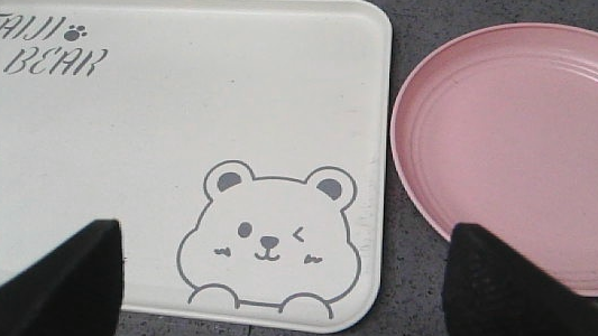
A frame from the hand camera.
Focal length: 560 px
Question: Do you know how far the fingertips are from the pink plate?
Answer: 31.2 cm

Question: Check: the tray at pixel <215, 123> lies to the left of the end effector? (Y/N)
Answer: Y

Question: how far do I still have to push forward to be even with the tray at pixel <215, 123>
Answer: 28.7 cm

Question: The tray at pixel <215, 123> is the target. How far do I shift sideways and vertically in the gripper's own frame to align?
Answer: 5.0 cm left / 7.7 cm down

